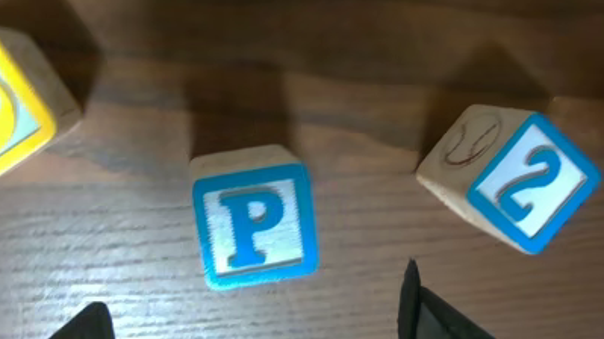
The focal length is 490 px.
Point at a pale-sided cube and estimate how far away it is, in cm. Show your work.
Location: (506, 171)
Endpoints: (454, 125), (565, 221)
Size in pixels = √((565 − 454)² + (221 − 125)²) = 147 px
Physical size ≈ 4.0 cm
Distance = focal length × physical size ÷ size in pixels = 490 × 4.0 ÷ 147 = 13.3 cm
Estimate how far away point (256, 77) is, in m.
0.15
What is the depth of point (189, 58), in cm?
14.3
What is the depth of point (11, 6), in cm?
13.5
